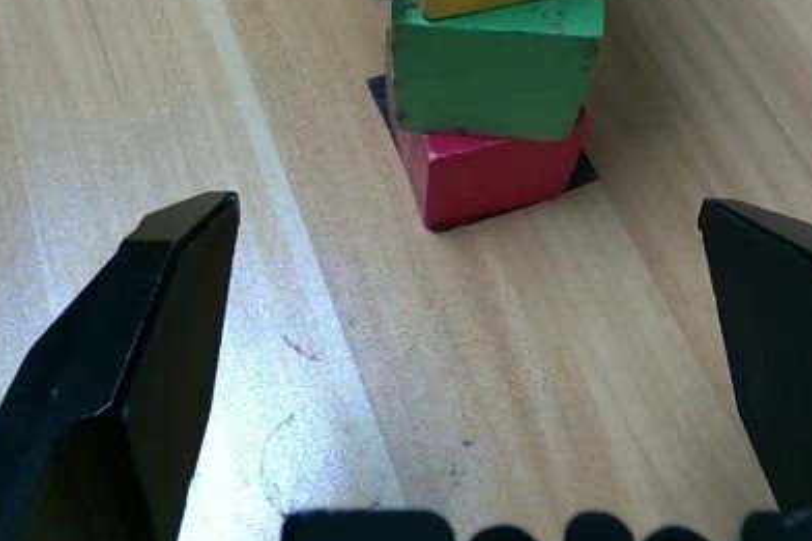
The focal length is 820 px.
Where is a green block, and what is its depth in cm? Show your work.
Position in the image: (498, 71)
Edges: (390, 43), (591, 72)
Apparent size = √((591 − 390)² + (72 − 43)²) = 203 px
Real size ≈ 4.1 cm
Distance = focal length × real size ÷ apparent size = 820 × 4.1 ÷ 203 = 16.6 cm
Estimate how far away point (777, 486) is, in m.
0.10
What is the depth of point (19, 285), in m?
0.22
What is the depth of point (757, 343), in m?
0.11
